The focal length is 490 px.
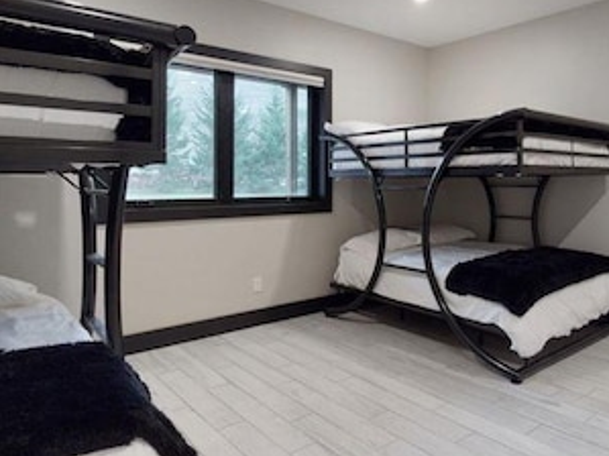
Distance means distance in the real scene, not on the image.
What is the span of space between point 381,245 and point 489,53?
2004 mm

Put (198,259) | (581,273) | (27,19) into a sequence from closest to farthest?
1. (27,19)
2. (581,273)
3. (198,259)

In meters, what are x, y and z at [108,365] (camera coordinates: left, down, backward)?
(0.52, 0.37, -1.52)

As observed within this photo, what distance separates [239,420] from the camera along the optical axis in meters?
2.29

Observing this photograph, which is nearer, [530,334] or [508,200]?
[530,334]

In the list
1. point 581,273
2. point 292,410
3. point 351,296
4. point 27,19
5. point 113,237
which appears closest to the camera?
point 27,19

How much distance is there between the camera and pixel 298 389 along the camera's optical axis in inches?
100

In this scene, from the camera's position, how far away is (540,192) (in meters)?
3.53

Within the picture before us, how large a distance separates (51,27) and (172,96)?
196cm

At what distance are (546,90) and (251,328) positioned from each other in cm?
284

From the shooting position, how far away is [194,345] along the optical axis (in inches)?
130

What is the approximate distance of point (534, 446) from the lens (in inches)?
74.0

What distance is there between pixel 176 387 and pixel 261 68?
6.91 ft

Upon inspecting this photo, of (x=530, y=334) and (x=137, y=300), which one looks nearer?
(x=530, y=334)

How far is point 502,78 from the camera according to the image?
380cm

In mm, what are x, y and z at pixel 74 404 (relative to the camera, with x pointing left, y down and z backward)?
(500, 389, -1267)

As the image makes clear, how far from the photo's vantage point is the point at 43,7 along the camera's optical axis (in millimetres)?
1255

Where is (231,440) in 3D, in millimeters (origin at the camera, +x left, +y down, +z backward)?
(260, 834, -2130)

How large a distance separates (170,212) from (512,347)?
7.10 feet

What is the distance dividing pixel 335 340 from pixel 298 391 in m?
0.75

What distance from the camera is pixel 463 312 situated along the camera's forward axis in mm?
2742

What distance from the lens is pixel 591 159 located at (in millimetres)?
2834

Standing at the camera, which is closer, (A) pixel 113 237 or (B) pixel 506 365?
(A) pixel 113 237
